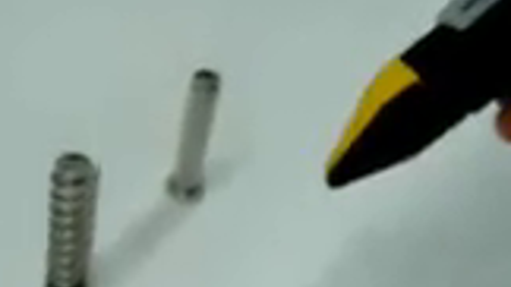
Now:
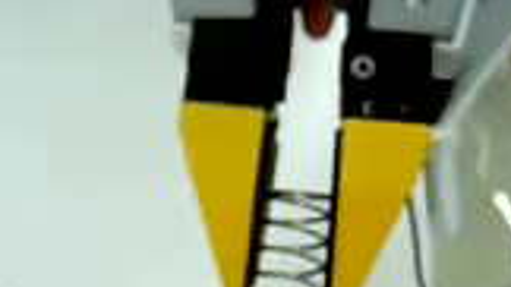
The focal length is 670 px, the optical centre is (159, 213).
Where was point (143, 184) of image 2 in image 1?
[342, 20]
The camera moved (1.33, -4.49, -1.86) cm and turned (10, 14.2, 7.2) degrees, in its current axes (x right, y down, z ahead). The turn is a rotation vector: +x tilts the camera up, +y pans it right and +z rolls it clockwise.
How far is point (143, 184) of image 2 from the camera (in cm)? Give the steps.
Same point in image 1: (342, 20)
Lens distortion: too large to triangulate
Depth by eye ≈ 54.6 cm
